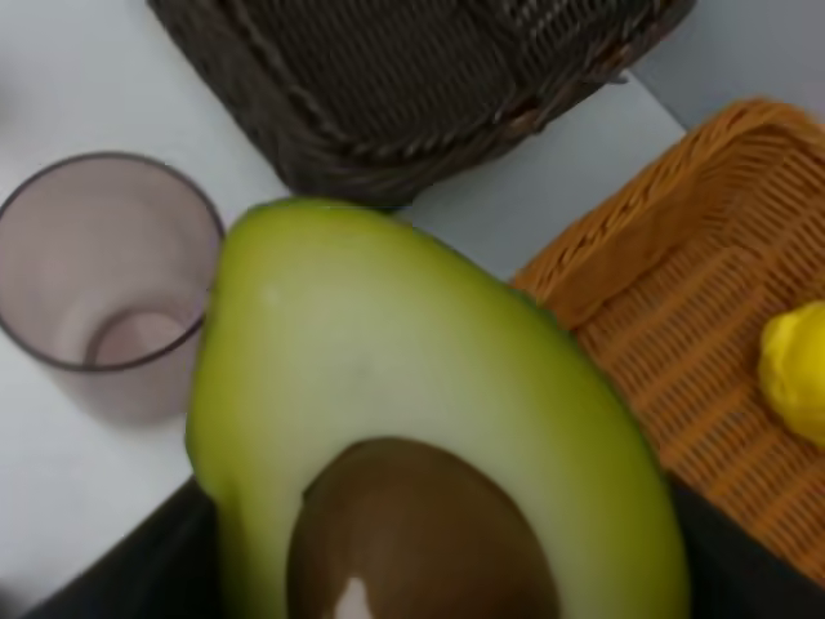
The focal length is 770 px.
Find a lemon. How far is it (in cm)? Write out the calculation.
Position in the image: (797, 374)
Endpoints: (791, 311), (791, 430)
Apparent span = 430 − 311 = 119 px
Real span ≈ 5.2 cm
Distance = focal length × real span / apparent span = 770 × 5.2 / 119 = 33.6 cm
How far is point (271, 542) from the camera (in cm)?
9.1
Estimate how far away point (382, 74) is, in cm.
36.6
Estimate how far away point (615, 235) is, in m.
0.30
